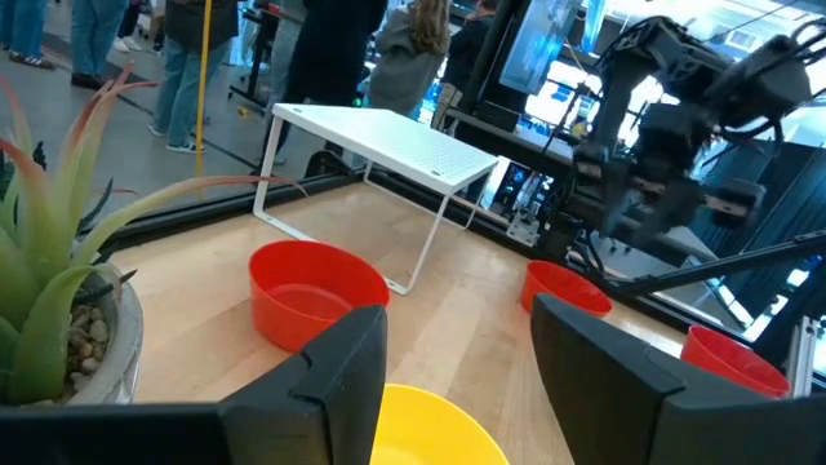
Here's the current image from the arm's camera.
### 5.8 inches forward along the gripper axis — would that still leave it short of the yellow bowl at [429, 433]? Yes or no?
no

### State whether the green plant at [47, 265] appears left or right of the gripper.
left

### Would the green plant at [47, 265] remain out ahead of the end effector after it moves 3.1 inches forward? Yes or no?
no

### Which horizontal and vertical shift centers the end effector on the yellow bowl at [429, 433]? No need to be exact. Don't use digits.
zero inches to the left and six inches down

